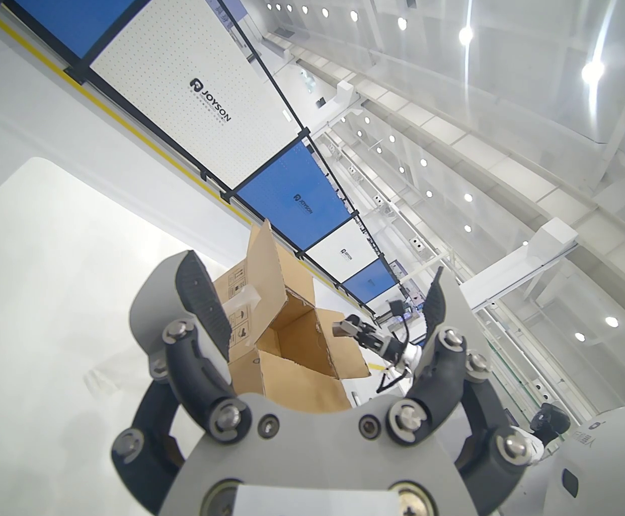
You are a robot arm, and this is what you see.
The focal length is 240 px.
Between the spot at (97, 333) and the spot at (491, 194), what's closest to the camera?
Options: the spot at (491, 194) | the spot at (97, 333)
the spot at (97, 333)
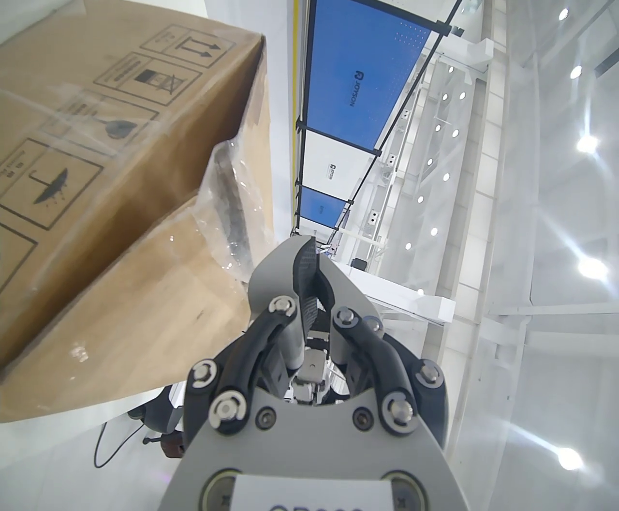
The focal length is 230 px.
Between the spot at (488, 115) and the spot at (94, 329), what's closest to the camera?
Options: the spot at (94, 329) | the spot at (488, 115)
the spot at (94, 329)
